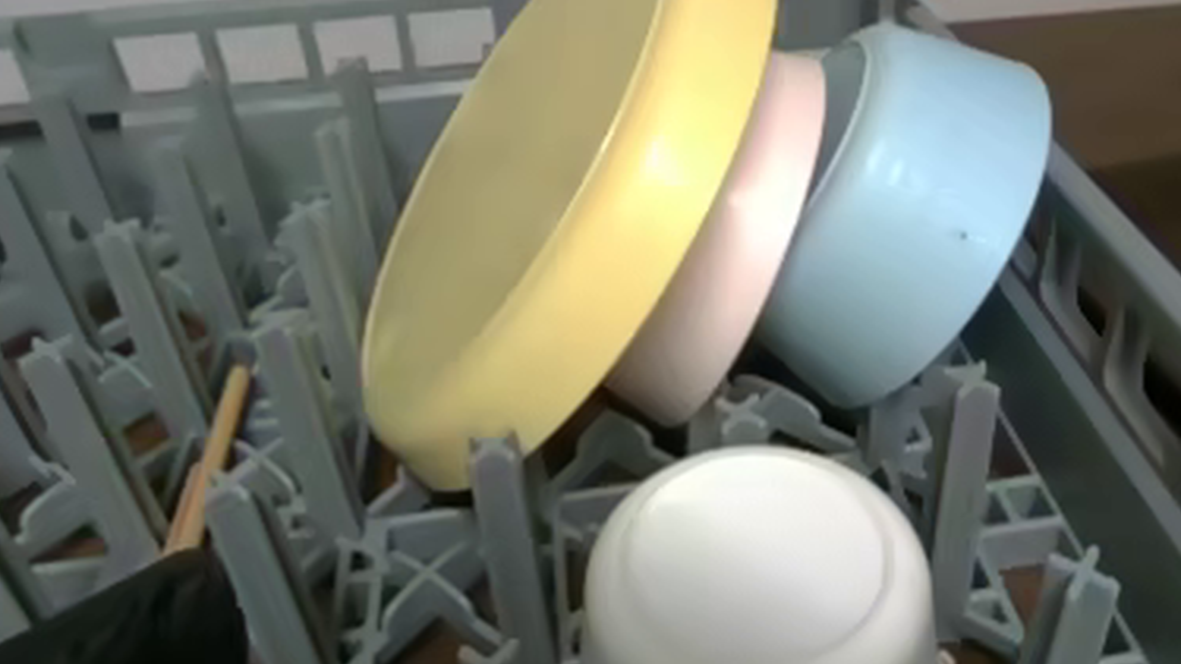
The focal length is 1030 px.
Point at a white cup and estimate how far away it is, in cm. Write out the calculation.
Position in the image: (751, 624)
Opposite edges: (584, 630), (933, 630)
Size in the image = 933 - 584 = 349 px
Real size ≈ 5.6 cm
Depth = focal length * real size / size in the image = 1030 * 5.6 / 349 = 16.5 cm
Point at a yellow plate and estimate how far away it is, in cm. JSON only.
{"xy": [584, 184], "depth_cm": 22.1}
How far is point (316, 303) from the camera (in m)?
0.300
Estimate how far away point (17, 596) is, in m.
0.208
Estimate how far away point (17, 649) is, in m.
0.073
